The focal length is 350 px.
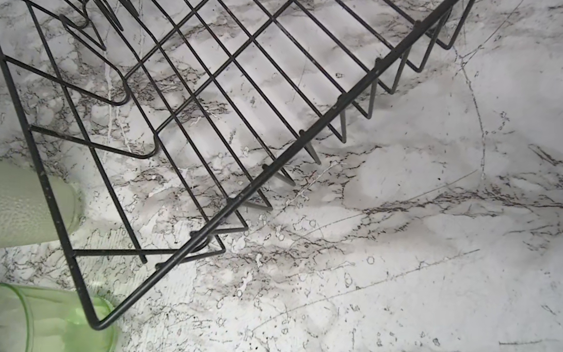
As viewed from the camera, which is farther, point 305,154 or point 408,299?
point 305,154

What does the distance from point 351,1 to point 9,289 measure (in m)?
0.36

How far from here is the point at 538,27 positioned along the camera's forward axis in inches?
10.34

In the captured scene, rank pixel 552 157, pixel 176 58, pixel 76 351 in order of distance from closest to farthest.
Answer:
pixel 552 157
pixel 76 351
pixel 176 58

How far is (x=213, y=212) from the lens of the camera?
1.048ft

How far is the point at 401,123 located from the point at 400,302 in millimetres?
130

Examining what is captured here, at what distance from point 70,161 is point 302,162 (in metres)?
0.28

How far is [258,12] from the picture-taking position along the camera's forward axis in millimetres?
362

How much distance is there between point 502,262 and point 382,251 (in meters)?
0.08

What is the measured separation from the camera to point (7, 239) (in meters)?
0.32

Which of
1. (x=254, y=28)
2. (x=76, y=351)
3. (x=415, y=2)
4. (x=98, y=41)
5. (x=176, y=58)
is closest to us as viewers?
(x=76, y=351)

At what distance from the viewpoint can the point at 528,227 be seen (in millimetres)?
231

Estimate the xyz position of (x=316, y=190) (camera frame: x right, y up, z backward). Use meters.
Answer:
(0.030, -0.011, -0.291)

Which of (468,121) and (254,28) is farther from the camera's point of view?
(254,28)

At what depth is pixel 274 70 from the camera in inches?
13.20

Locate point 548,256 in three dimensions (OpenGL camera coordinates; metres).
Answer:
(0.176, -0.050, -0.223)

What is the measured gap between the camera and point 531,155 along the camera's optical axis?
0.792ft

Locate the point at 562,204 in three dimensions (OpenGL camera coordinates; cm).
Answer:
(19.0, -1.8, -22.7)

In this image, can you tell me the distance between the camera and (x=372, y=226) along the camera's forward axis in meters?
0.27

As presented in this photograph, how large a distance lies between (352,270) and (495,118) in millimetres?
152

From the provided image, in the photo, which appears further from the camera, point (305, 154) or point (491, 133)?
point (305, 154)

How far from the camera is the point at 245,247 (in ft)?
0.98

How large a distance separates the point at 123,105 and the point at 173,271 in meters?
0.19
